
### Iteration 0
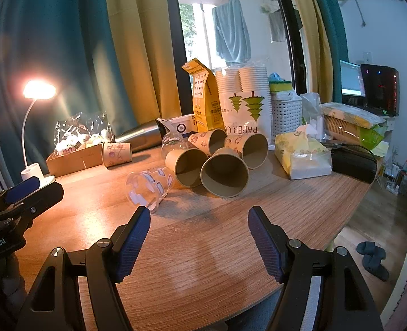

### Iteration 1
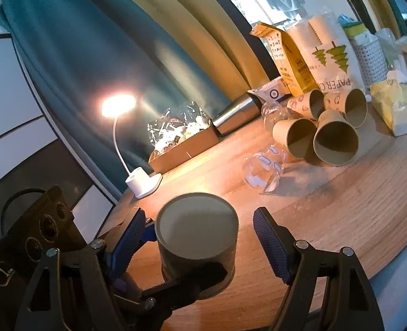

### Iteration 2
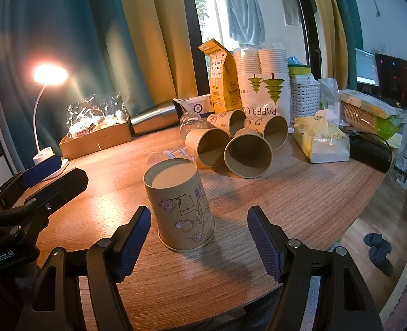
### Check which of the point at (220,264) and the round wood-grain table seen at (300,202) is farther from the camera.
Out of the point at (220,264) and the round wood-grain table seen at (300,202), the one further from the camera is the round wood-grain table seen at (300,202).

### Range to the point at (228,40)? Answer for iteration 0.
The point at (228,40) is at a depth of 137.3 cm.

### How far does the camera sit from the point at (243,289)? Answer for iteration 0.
The point at (243,289) has a depth from the camera of 13.6 cm.

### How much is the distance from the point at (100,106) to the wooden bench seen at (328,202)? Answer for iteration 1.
The wooden bench seen at (328,202) lies at a distance from the point at (100,106) of about 73.0 cm.

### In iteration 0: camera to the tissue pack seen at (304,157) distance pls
Looking through the camera, the tissue pack seen at (304,157) is about 27.4 cm away.

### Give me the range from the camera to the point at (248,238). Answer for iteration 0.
The camera is separated from the point at (248,238) by 19.7 cm.

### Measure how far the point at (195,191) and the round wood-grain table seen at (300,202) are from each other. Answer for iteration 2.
In the real scene, the point at (195,191) and the round wood-grain table seen at (300,202) are separated by 15.1 cm, point to point.

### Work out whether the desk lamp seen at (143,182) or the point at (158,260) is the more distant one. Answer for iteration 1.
Out of the desk lamp seen at (143,182) and the point at (158,260), the one further from the camera is the desk lamp seen at (143,182).

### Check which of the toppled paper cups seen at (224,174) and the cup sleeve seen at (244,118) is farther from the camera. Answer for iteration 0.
Of the pair the toppled paper cups seen at (224,174) and the cup sleeve seen at (244,118), the one farther out is the cup sleeve.

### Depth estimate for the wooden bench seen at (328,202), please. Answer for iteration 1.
The estimated depth of the wooden bench seen at (328,202) from the camera is 18.2 cm.

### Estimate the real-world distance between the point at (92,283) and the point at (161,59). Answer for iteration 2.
From the point at (92,283) to the point at (161,59) it is 59.7 cm.

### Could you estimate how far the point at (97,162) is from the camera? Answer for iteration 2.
In camera coordinates, the point at (97,162) has a depth of 42.2 cm.

